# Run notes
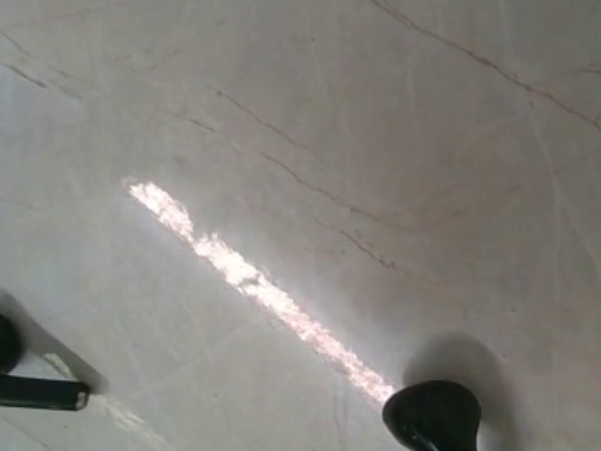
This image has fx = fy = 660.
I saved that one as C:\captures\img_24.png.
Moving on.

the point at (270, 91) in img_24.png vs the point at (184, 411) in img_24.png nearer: the point at (270, 91) in img_24.png
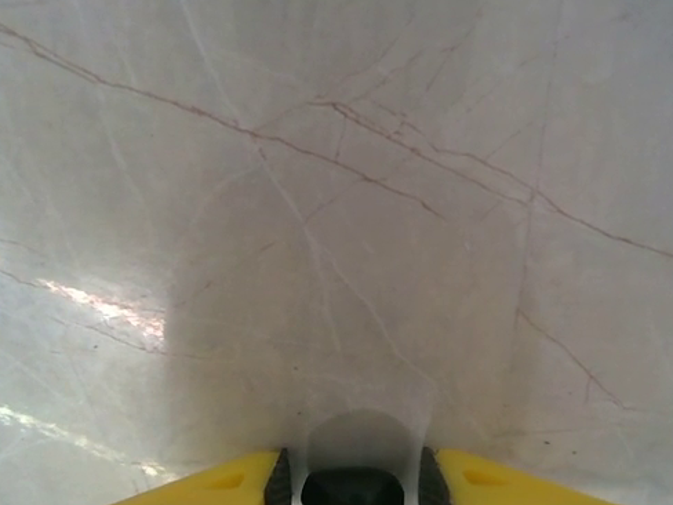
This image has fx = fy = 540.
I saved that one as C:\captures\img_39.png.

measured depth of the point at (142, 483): 9 cm
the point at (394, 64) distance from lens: 7 cm
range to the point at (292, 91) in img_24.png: 11 cm
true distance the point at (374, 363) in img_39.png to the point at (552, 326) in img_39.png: 3 cm
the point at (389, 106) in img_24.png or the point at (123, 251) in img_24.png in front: the point at (389, 106) in img_24.png
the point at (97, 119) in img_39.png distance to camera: 7 cm
